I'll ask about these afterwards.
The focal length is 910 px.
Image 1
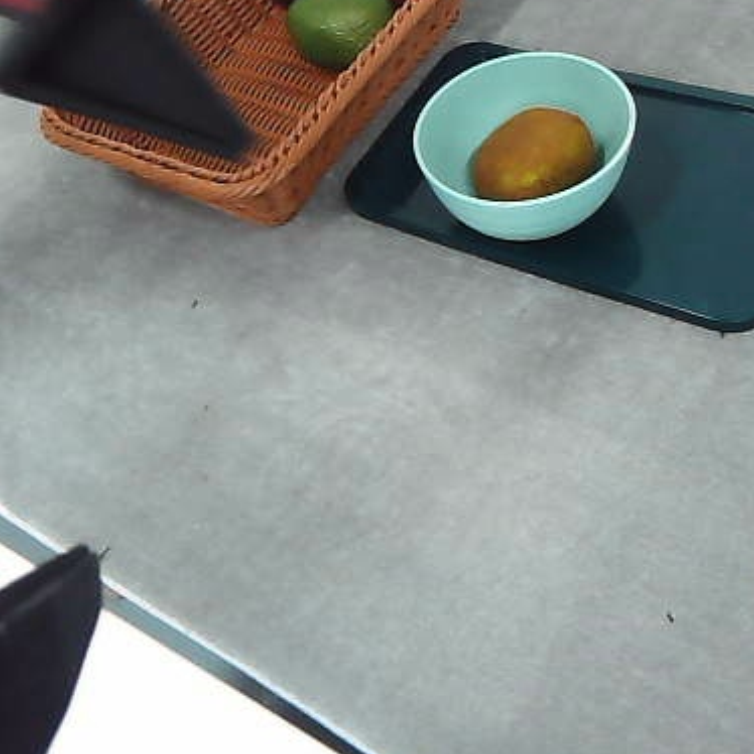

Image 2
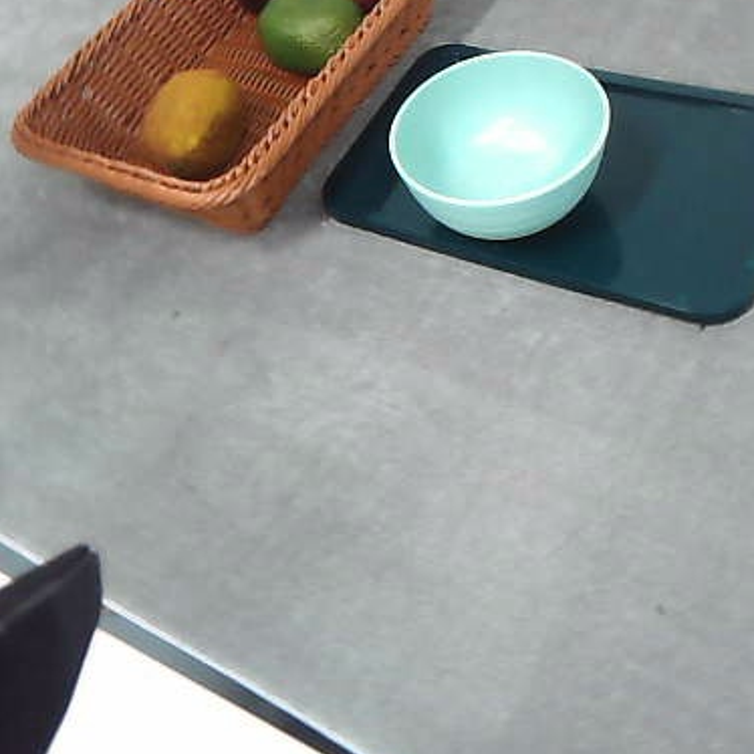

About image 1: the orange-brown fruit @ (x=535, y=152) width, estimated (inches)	2.8
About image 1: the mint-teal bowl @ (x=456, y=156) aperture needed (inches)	4.7
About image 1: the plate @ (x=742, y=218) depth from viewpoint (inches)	19.5
